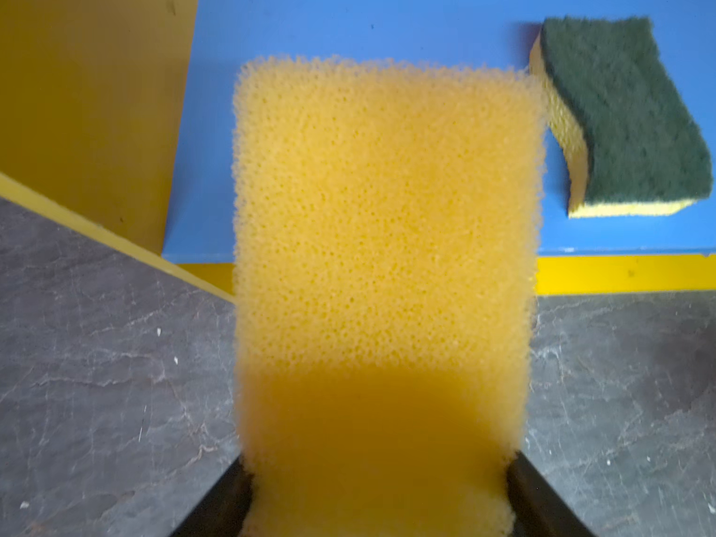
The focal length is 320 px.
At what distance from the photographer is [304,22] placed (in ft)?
0.65

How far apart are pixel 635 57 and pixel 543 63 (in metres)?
0.05

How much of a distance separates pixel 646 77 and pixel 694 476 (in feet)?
1.06

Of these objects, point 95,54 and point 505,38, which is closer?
point 95,54

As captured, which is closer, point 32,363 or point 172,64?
point 172,64

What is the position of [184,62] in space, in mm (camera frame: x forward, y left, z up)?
(185, 98, 110)

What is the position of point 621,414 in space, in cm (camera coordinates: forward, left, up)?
(27.7, -24.3, -12.5)

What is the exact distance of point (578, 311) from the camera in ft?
0.98

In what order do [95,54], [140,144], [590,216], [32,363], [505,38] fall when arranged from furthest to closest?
[32,363] → [505,38] → [590,216] → [140,144] → [95,54]

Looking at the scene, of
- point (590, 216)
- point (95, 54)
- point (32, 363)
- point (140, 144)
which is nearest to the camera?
point (95, 54)

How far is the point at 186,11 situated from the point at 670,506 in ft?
1.65

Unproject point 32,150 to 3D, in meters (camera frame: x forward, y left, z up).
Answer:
(0.101, 0.096, 0.033)

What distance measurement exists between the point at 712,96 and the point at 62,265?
20.65 inches

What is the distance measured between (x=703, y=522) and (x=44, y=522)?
535 millimetres

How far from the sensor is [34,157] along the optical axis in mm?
101

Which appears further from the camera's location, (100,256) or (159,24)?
(100,256)

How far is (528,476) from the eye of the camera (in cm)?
7.1

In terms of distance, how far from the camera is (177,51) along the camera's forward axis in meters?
0.18

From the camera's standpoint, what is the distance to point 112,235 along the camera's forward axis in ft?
0.44

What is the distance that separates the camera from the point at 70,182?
11.3cm

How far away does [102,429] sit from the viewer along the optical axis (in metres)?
0.28

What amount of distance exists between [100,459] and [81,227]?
9.34 inches

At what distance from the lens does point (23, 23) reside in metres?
0.10
